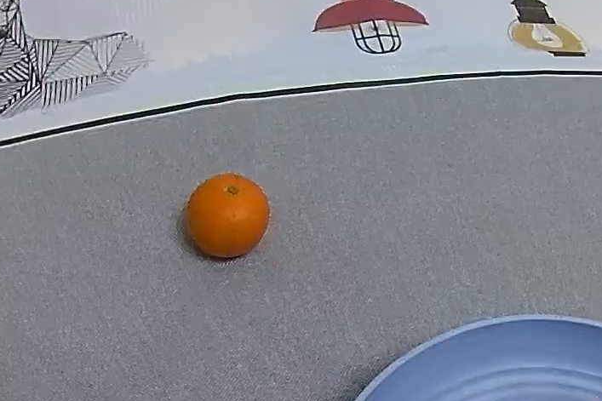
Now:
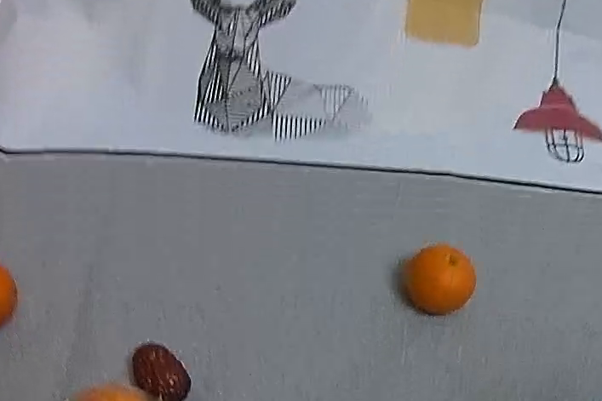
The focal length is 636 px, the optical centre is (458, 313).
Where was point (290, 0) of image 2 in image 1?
out of view
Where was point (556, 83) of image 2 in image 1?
out of view
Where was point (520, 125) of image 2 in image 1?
[321, 25]
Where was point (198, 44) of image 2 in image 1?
out of view
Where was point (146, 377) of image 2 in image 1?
out of view
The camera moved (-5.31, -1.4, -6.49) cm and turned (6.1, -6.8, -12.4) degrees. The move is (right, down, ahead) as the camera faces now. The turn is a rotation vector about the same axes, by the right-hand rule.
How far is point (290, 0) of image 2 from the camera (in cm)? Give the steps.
In image 1: out of view, so can't triangulate
Depth ≈ 42.2 cm
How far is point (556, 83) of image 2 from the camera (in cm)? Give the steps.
In image 1: out of view, so can't triangulate
Depth ≈ 49.2 cm
